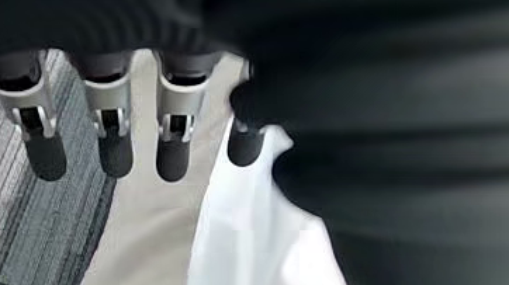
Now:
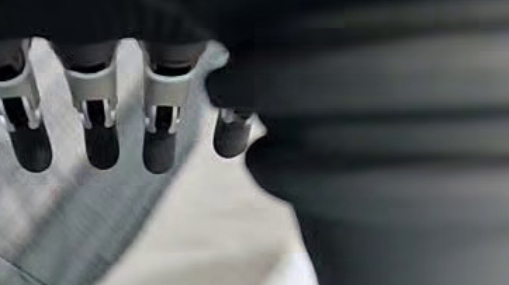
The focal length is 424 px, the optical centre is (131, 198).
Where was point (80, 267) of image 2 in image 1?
[56, 267]
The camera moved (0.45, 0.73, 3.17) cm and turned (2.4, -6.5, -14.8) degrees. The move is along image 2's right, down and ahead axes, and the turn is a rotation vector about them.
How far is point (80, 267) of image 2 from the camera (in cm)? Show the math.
Same point in image 1: (56, 267)
Lens distortion: small
Without the rotation = (56, 267) rotated by (-2.4, 6.5, 14.8) degrees = (87, 269)
Disparity in x = 87 - 80 = 7 px, too small to triangulate
Depth: about 53.2 cm
